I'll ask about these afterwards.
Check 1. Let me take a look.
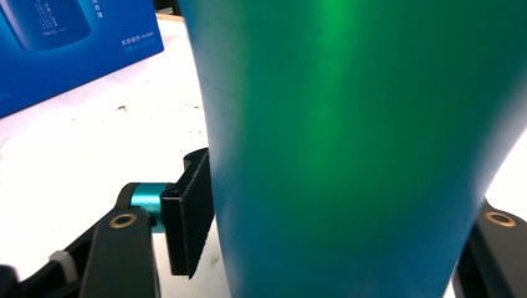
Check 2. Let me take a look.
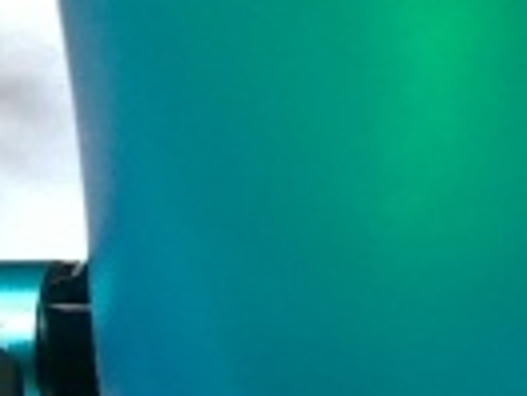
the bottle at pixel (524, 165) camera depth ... 43 millimetres
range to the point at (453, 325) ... 48 millimetres
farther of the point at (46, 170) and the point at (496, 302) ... the point at (46, 170)
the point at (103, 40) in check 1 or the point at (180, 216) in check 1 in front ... the point at (180, 216) in check 1
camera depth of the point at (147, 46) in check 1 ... 359 millimetres
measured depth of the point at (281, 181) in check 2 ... 47 millimetres
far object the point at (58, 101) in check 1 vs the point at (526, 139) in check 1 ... the point at (58, 101) in check 1
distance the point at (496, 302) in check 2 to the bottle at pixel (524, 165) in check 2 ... 8 millimetres
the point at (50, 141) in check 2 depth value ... 299 millimetres
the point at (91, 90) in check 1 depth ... 297 millimetres
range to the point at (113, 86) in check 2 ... 51 millimetres
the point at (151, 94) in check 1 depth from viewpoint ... 283 millimetres
